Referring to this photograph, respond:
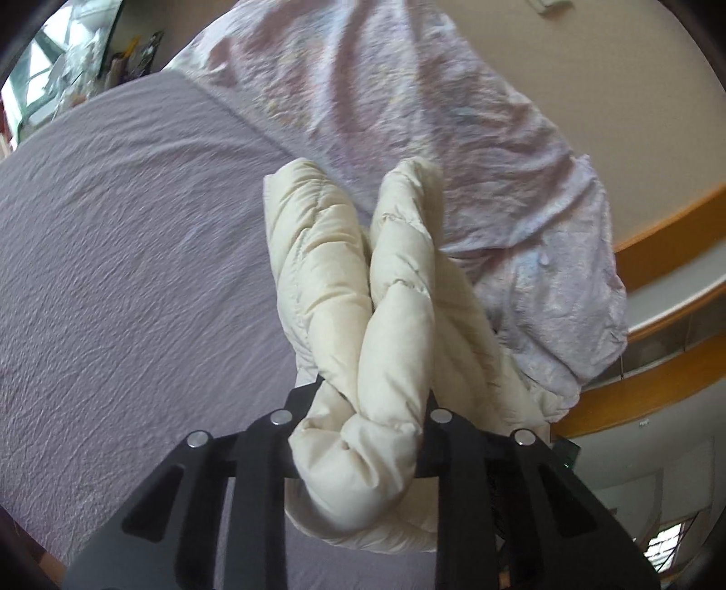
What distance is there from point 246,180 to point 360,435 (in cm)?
26.3

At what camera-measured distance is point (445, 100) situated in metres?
0.267

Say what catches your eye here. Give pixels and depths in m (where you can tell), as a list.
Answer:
- crumpled pink-lilac bedding [445, 135]: 0.289 m
- orange wooden rail [671, 243]
- lilac bedsheet [127, 253]: 0.150 m
- beige wall [612, 68]

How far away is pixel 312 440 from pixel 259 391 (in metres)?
0.139

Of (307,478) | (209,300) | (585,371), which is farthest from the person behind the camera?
(585,371)

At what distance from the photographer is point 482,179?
335 mm

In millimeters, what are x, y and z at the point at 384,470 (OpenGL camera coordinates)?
(6, -46, -64)

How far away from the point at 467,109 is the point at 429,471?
1.227 feet

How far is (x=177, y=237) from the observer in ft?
0.602

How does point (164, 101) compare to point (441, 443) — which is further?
point (164, 101)

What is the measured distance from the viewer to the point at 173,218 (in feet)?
0.606

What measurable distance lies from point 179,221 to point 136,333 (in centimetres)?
9.8

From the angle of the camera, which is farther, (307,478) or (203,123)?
(203,123)

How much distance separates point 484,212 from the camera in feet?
1.181

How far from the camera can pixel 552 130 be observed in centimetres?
29.0

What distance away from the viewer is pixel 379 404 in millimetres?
77

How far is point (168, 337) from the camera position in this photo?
0.517 ft

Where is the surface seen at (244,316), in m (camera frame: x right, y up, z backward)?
(-0.092, -0.016, -0.204)
